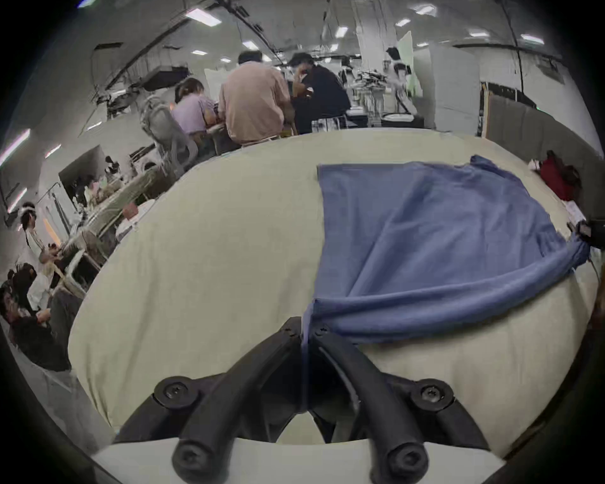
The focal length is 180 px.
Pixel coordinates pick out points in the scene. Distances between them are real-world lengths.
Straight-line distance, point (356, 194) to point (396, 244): 12.7cm.
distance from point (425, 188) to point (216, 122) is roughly 166.9cm
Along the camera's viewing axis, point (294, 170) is 46.8cm out.
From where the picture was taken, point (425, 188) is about 27.9cm away.
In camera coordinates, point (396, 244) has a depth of 19.9cm.
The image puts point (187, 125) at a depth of 113.3cm.
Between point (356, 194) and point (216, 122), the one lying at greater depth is point (216, 122).
